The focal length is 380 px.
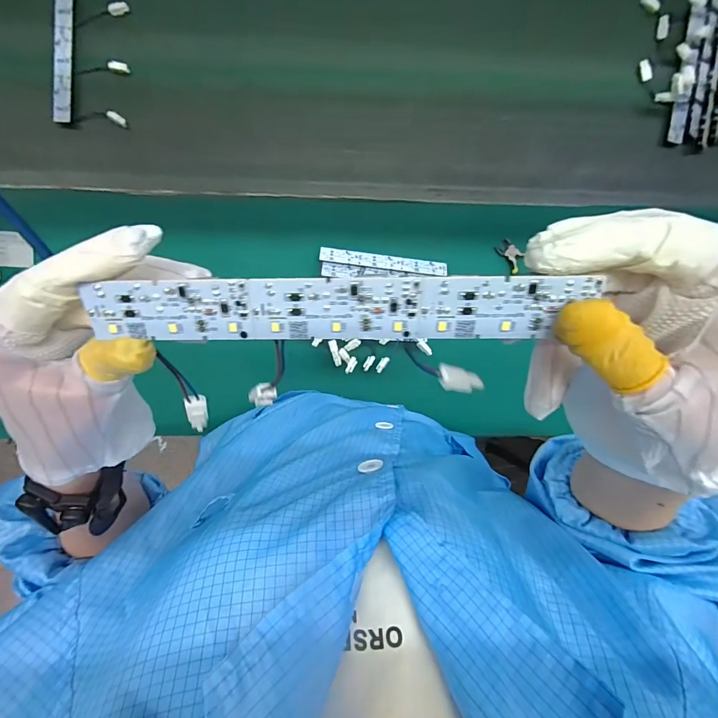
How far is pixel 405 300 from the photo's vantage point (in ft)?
0.471

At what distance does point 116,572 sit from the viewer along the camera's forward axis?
8.54 inches

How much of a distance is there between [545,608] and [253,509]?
179mm

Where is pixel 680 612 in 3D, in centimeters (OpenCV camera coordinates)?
(21.5, 17.3, 25.6)

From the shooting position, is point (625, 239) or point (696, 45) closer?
point (625, 239)

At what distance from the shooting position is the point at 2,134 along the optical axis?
54.6cm

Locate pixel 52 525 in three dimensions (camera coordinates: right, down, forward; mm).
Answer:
(-187, 102, 211)

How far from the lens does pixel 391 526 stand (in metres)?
0.202

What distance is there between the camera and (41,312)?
5.30 inches

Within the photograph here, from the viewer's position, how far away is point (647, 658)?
19.8cm

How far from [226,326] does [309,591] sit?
4.67 inches

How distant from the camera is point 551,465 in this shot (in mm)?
328

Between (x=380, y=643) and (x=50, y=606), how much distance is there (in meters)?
0.187

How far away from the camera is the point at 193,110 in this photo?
570mm

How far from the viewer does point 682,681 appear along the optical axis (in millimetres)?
185

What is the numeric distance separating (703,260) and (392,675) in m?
0.197

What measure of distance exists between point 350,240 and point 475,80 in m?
0.349

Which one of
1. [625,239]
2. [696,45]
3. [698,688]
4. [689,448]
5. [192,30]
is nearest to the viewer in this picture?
[625,239]

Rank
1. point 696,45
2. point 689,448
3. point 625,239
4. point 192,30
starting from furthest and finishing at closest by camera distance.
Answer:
point 696,45 → point 192,30 → point 689,448 → point 625,239

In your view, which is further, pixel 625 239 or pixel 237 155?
pixel 237 155

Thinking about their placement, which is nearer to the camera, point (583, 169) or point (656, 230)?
point (656, 230)

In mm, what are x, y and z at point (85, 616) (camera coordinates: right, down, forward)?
(-154, 146, 192)

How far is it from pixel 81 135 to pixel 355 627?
0.722 m
